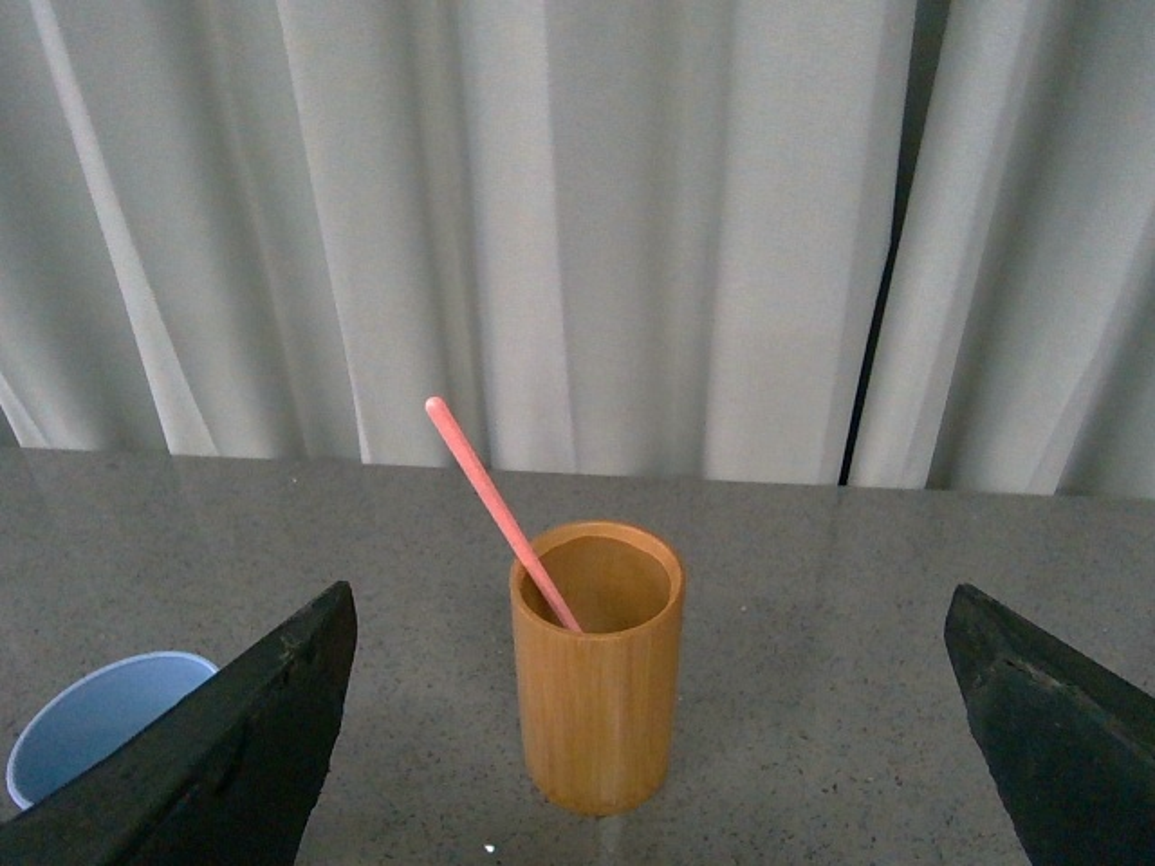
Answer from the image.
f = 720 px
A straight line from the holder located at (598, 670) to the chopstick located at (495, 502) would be 0.085 metres long.
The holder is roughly 0.075 metres across.
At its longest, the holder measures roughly 0.148 metres.
